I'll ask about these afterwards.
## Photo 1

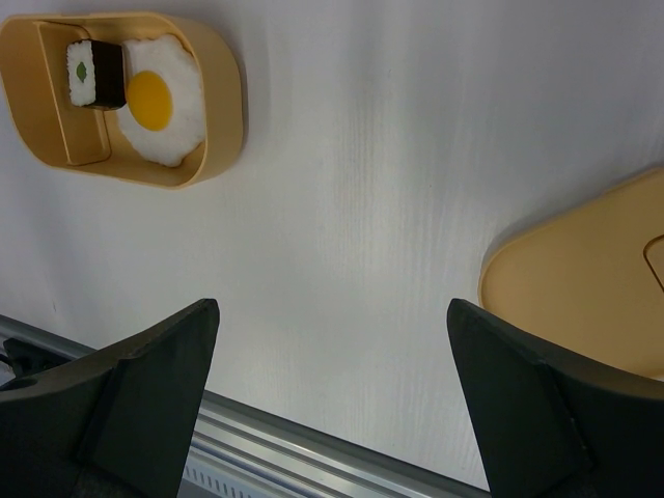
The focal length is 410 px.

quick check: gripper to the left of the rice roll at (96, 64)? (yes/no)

No

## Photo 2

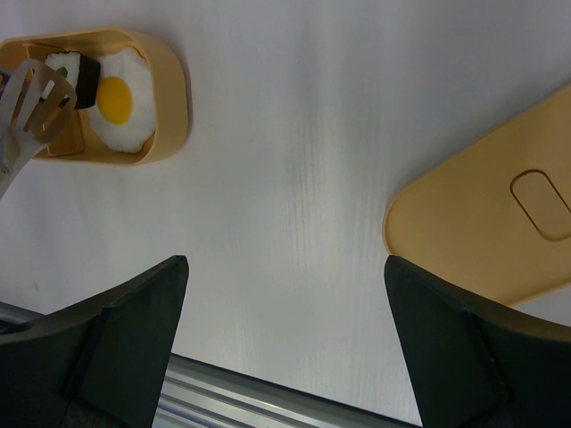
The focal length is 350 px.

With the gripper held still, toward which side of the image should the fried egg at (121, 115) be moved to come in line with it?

right

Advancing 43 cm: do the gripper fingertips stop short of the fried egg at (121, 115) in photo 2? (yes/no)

No

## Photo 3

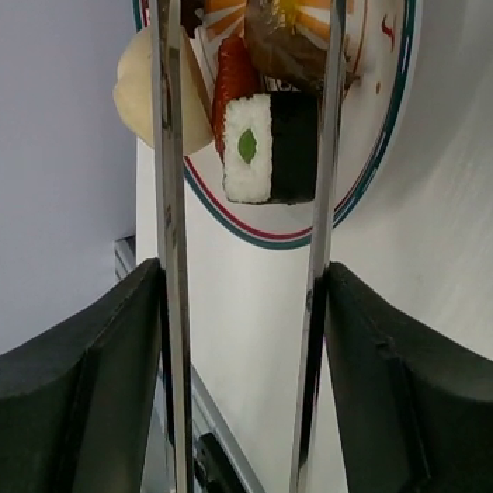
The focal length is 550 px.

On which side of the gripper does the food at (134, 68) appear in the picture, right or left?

left

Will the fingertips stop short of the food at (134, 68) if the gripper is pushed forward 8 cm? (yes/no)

Yes

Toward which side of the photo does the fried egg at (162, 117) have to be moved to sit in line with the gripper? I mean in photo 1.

right

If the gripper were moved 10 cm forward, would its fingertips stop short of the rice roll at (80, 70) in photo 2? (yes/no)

Yes

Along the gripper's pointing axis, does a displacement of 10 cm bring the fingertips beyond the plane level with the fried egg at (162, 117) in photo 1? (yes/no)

No

